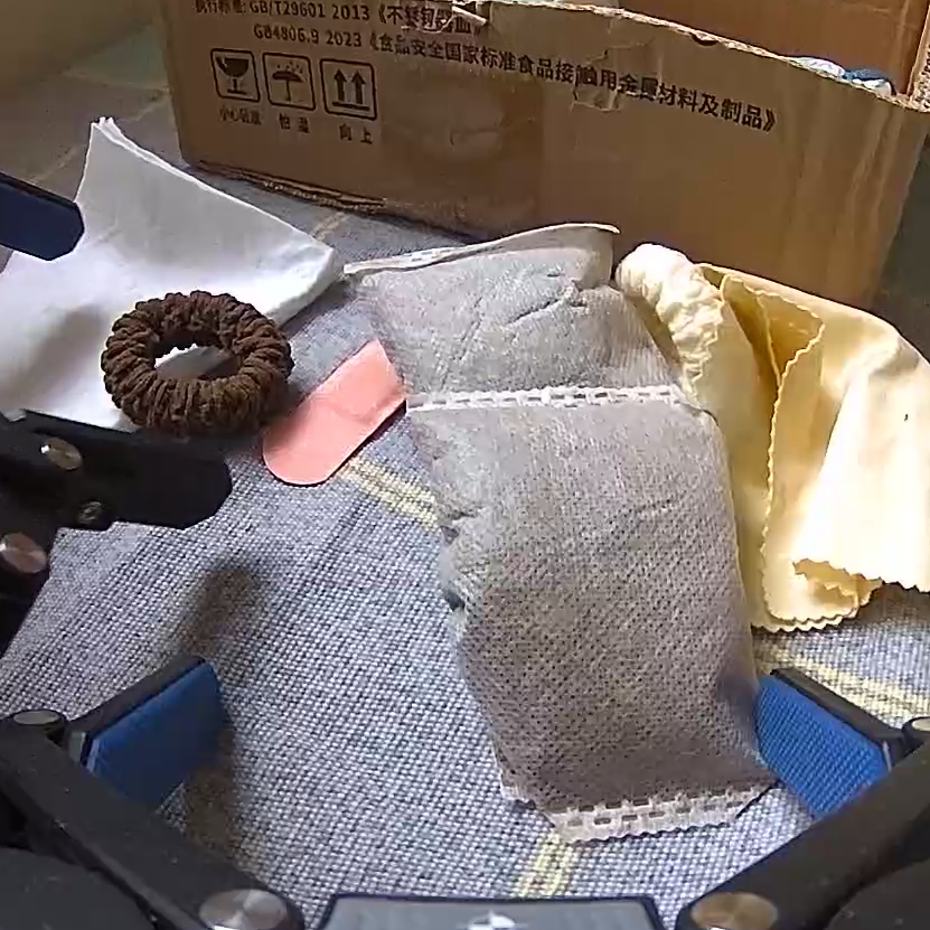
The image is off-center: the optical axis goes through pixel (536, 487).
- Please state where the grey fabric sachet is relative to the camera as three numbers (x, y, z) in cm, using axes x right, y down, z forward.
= (1.5, 0.0, 15.3)
